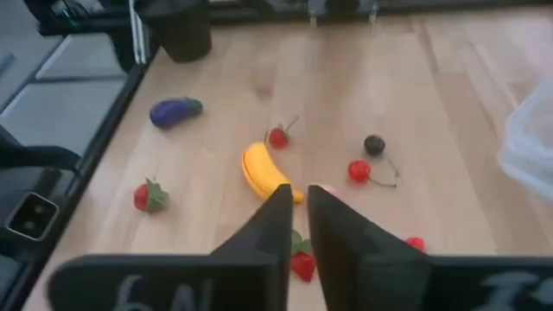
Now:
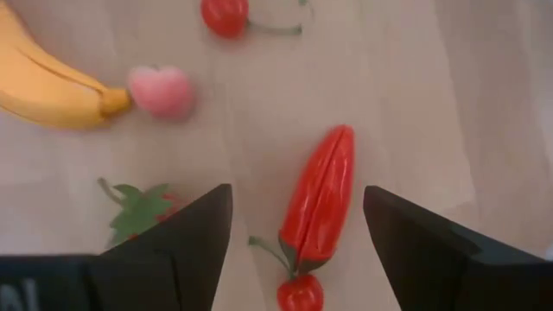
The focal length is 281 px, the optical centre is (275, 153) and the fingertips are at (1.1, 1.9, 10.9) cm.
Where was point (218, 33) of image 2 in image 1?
[353, 178]
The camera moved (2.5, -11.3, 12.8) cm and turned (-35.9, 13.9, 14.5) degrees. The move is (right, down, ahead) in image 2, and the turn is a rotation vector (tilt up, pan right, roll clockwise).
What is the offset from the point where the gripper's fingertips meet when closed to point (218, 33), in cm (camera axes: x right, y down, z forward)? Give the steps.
Same point in image 1: (353, 178)
Lens distortion: small
Without the rotation = (353, 178) rotated by (35.9, -13.9, -14.5) degrees = (268, -26)
Parallax in y = -26 - 33 = -59 px
Pixels from centre = -26 - 153 = -179 px
Depth = (focal length * move down - pixels from centre * move ahead) / parallax = (281 * (-11.3) - (-179) * 12.8) / (-59) = (-3175.3 - (-2291.2)) / (-59) = -884.1 / (-59) = 15.0 cm
Right of the camera = (x - centre x) * depth / focal length = (218 - 275) * 15.0 / 281 = -3.0 cm
Down from the camera = (y - centre y) * depth / focal length = (33 - 153) * 15.0 / 281 = -6.4 cm
From the fingertips = (right, down, depth) - fingertips = (-3.0, -6.4, 15.0) - (1.1, 1.9, 10.9) = (-4.1, -8.3, 4.1) cm
Between the fingers? no
